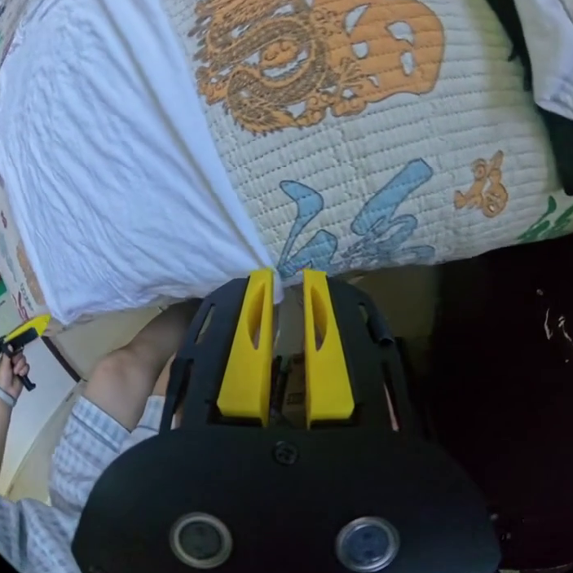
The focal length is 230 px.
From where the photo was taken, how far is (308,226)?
0.477 feet

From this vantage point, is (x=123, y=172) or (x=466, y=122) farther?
(x=123, y=172)

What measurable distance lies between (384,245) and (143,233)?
19.4cm

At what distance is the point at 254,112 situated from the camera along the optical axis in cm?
11.5

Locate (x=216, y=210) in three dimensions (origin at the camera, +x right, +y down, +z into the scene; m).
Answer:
(-0.050, -0.053, 0.152)

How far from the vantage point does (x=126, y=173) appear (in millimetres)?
145

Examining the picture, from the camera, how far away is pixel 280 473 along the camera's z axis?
0.137 ft

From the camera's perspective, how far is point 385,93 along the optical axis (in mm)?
95

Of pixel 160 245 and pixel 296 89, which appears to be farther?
pixel 160 245

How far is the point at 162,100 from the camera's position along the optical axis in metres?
0.115

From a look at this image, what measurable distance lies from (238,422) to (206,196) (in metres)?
0.141

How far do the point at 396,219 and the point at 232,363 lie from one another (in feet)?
0.419

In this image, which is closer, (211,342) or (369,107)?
(211,342)

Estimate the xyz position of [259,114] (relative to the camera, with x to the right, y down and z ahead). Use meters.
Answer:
(-0.017, -0.103, 0.115)

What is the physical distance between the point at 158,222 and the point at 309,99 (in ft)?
0.469

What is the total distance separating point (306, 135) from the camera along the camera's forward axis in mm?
117

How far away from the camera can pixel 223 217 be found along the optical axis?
0.153 meters

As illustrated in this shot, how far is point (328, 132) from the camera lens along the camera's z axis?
11.4 cm

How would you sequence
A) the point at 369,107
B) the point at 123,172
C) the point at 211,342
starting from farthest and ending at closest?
the point at 123,172
the point at 369,107
the point at 211,342

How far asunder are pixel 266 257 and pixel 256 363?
0.103m

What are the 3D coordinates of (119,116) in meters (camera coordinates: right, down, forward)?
(-0.132, -0.129, 0.120)

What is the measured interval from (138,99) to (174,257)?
132mm

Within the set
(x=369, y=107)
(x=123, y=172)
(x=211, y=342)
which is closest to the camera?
(x=211, y=342)
